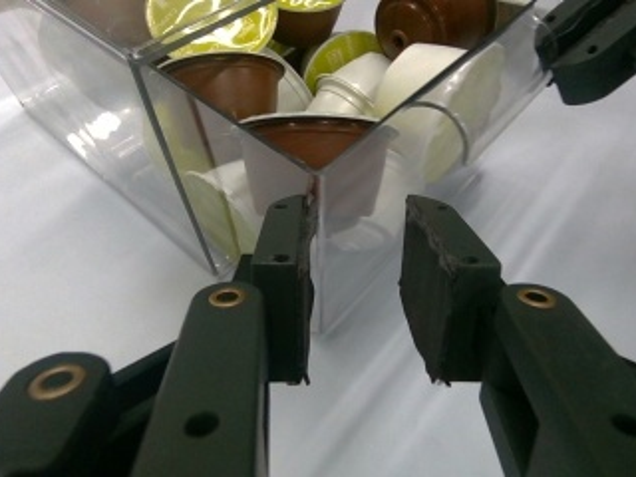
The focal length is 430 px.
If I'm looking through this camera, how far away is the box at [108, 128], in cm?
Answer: 17
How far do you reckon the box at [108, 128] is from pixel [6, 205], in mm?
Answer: 103
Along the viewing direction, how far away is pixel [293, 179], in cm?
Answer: 10
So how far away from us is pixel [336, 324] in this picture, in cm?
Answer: 18
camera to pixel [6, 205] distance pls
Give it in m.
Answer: 0.23
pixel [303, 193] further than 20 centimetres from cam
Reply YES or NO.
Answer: NO
